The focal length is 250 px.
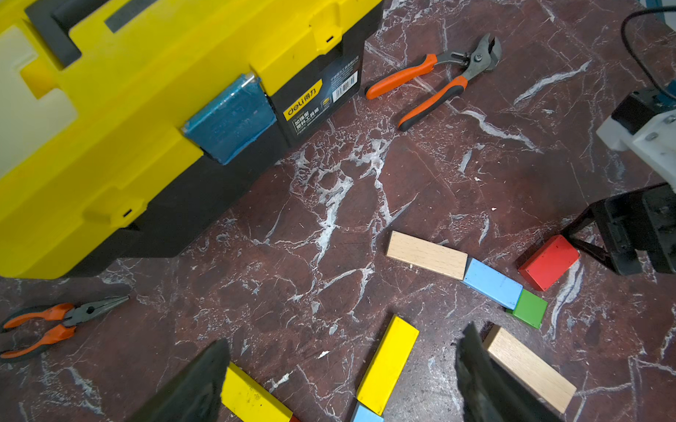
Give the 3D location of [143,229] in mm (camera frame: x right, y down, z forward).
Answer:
(-169, 15, 217)

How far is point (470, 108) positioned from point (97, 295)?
54.0 centimetres

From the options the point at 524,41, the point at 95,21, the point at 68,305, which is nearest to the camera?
the point at 95,21

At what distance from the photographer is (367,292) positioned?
0.299m

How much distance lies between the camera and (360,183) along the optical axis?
0.325m

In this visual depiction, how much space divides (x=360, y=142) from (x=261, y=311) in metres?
0.238

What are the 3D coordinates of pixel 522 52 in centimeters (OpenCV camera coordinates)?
(26.6, -21.4, 35.0)

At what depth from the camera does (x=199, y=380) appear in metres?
0.076

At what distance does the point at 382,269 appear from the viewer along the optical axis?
11.93 inches

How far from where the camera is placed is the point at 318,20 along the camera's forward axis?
0.194 m

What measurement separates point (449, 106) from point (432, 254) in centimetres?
19.6

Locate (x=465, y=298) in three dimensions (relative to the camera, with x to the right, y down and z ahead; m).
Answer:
(0.151, 0.097, 0.292)

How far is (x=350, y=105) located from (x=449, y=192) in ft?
0.575

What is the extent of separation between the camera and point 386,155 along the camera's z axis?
1.086 ft

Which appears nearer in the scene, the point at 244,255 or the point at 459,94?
the point at 244,255

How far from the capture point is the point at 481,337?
0.283m

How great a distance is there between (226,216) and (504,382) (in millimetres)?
323

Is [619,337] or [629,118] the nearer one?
[629,118]

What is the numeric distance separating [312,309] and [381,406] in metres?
0.118

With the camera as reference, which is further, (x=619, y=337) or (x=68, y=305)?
(x=68, y=305)

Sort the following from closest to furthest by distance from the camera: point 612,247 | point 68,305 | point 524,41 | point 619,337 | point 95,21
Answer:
point 95,21, point 612,247, point 619,337, point 68,305, point 524,41

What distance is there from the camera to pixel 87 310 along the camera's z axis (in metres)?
0.296

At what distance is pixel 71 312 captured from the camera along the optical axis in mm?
295
